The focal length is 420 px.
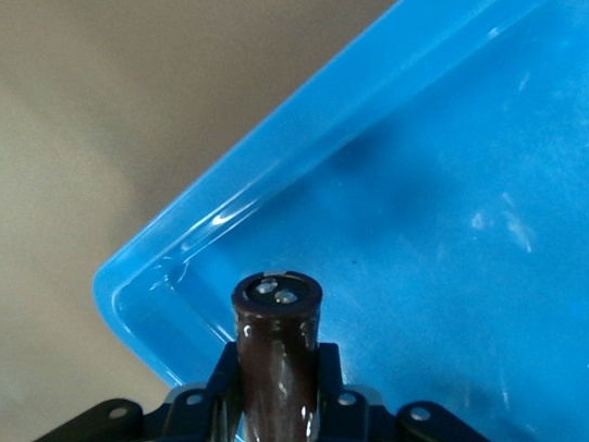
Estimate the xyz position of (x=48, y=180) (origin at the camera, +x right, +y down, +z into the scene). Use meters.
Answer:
(-0.126, -0.021, 0.219)

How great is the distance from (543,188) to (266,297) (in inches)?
3.73

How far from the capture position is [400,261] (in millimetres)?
163

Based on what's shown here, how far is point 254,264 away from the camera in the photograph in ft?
0.635

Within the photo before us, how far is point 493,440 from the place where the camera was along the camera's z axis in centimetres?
20.0

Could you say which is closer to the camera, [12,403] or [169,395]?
[169,395]

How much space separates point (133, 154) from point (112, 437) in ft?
0.397

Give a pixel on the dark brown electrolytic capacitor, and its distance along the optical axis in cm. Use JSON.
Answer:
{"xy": [277, 338], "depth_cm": 12.6}

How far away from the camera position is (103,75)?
17.2cm

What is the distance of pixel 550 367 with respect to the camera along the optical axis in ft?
0.541

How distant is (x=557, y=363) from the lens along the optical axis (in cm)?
16.3

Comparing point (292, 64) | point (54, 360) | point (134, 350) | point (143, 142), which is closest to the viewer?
point (292, 64)

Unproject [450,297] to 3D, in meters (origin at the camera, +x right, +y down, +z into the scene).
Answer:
(0.061, 0.030, 0.164)

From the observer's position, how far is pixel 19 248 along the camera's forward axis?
0.867ft

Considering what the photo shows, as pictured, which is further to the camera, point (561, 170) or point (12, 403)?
point (12, 403)

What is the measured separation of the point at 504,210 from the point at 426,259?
3.4cm

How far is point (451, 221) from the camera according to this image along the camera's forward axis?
147 millimetres

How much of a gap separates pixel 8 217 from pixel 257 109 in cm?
18.5
